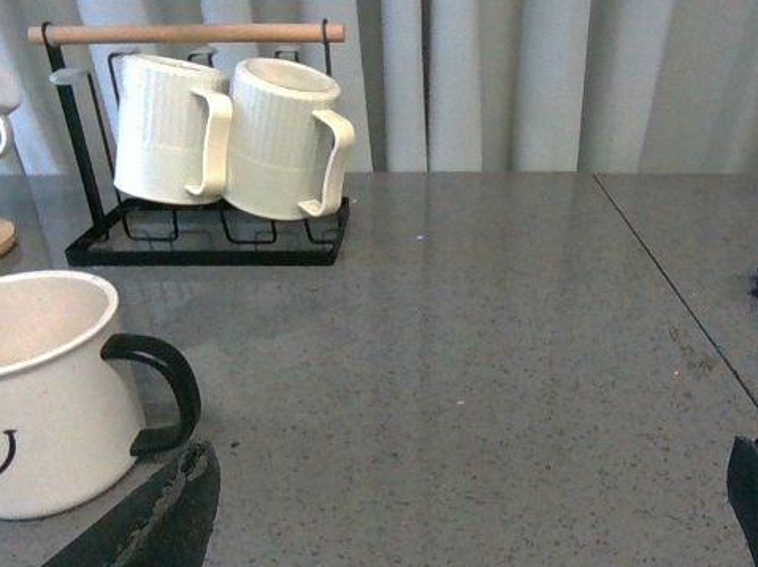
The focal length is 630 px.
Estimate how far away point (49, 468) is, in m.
0.275
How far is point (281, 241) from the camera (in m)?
0.561
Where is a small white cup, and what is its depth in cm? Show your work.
Position in the image: (175, 111)
Edges: (169, 202), (177, 60)
Apparent span = sqrt((177 - 169)**2 + (202 - 60)**2) = 142 px
Physical span ~ 10.2 cm
Distance = focal length * physical span / apparent span = 630 * 10.2 / 142 = 45.3 cm
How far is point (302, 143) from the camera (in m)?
0.449
